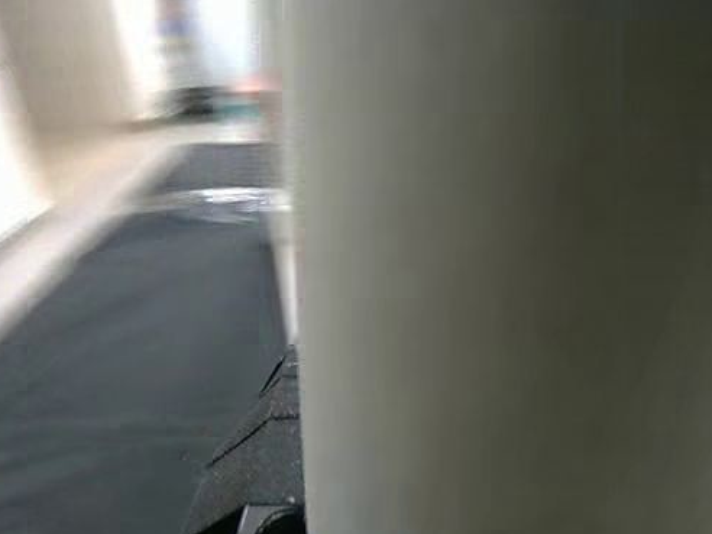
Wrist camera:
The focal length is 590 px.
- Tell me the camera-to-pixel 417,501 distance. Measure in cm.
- 5.8 cm.
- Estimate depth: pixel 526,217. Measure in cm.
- 4.3 cm.
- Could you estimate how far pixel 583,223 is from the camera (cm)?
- 4.2 cm.
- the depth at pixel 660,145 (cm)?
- 3.9 cm.
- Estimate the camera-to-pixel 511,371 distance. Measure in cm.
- 4.8 cm.
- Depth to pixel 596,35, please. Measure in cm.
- 3.8 cm.
